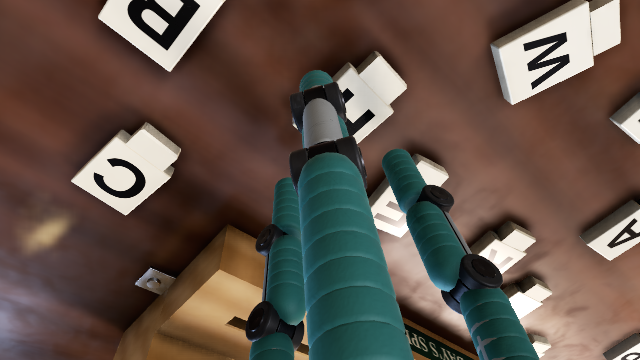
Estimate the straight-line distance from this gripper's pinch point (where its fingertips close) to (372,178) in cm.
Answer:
6.5

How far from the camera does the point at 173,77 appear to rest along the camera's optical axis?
0.19 m

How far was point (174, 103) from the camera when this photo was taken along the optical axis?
0.637 ft

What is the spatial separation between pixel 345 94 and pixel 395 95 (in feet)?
0.09

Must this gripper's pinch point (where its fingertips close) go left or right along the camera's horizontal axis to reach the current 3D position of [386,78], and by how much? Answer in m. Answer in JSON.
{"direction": "right", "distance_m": 0.026}

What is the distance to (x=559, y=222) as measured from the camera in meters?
0.27

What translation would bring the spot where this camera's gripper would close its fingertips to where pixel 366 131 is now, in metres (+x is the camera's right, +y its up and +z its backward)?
(0.018, 0.018, -0.027)

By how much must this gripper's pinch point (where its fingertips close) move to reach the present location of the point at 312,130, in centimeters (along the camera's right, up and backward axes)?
(-1.0, 0.5, 7.1)

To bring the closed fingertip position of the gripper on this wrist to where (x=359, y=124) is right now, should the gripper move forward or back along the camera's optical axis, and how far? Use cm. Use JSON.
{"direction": "forward", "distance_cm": 2.4}

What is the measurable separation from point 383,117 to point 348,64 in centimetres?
3.5

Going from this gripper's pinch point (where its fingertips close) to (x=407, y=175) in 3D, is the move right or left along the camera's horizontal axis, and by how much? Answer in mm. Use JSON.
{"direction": "right", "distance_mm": 33}

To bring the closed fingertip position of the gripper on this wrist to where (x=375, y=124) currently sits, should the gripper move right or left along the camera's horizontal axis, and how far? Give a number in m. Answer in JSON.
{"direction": "right", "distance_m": 0.023}

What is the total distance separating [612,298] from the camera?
0.34m

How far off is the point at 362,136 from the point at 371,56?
43mm

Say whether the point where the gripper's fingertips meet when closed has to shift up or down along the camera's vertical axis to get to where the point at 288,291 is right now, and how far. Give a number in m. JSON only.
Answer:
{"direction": "down", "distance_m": 0.051}

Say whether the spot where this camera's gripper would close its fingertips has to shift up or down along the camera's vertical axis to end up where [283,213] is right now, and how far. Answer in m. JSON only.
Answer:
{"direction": "down", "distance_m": 0.025}

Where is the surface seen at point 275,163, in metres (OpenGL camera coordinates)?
(-0.028, 0.010, -0.222)

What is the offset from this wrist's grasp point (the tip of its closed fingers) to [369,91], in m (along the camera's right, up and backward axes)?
(0.018, 0.037, -0.013)

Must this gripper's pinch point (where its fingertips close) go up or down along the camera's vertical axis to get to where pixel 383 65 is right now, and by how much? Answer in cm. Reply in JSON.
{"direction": "up", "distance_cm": 4.9}

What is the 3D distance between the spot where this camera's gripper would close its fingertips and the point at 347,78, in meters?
0.04
